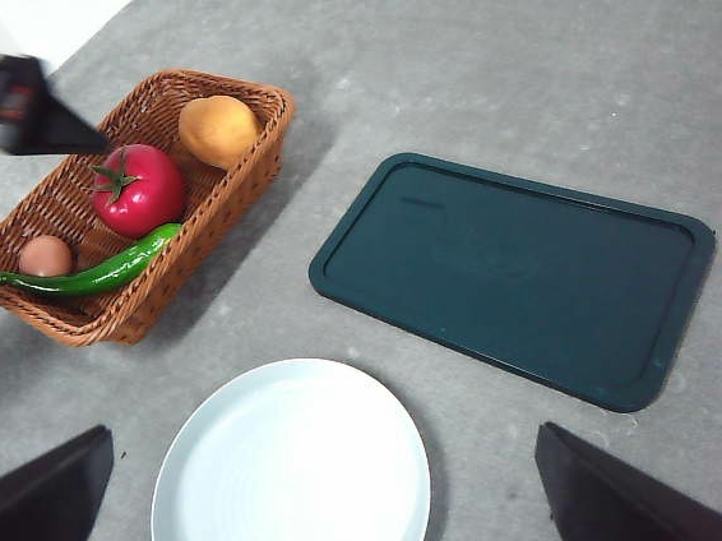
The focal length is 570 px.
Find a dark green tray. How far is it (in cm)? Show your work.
Pixel: (567, 287)
Opposite edges: (356, 199), (684, 326)
Span in the image = √((684 - 356)² + (326 - 199)²) = 352 px
True span ≈ 26.7 cm
Distance = focal length × true span / span in the image = 570 × 26.7 / 352 = 43.2 cm
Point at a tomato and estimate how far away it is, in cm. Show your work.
Pixel: (139, 188)
Opposite edges: (95, 207), (179, 170)
Span in the image = √((179 - 95)² + (207 - 170)²) = 92 px
True span ≈ 8.0 cm
Distance = focal length × true span / span in the image = 570 × 8.0 / 92 = 49.6 cm
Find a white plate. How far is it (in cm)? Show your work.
Pixel: (292, 498)
Opposite edges: (156, 486), (429, 486)
Span in the image = 429 - 156 = 273 px
True span ≈ 18.2 cm
Distance = focal length × true span / span in the image = 570 × 18.2 / 273 = 38.0 cm
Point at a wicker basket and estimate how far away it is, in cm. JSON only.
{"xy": [56, 209], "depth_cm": 54.9}
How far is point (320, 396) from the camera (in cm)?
41.1
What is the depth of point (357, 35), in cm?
65.9
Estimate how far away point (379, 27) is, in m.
0.66
